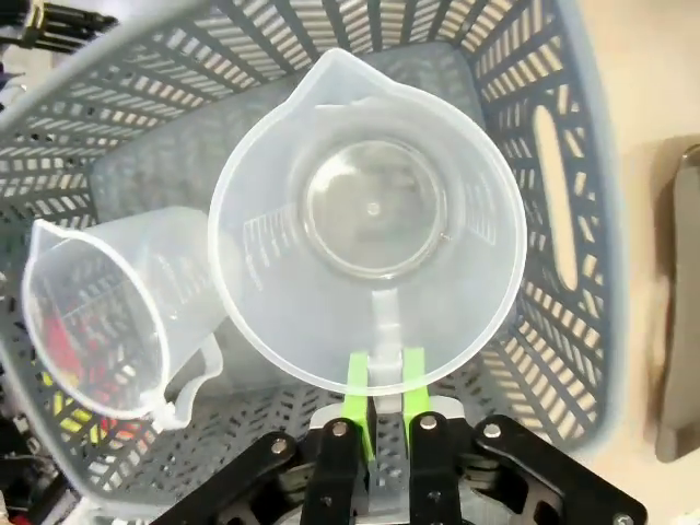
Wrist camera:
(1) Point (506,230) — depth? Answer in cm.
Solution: About 11.3 cm.
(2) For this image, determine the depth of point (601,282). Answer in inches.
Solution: About 5.2 in.
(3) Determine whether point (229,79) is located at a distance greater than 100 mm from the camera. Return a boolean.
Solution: True
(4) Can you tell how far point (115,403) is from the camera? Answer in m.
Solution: About 0.172 m.
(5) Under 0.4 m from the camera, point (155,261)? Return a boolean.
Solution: True
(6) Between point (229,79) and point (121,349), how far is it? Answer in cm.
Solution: About 17.2 cm.
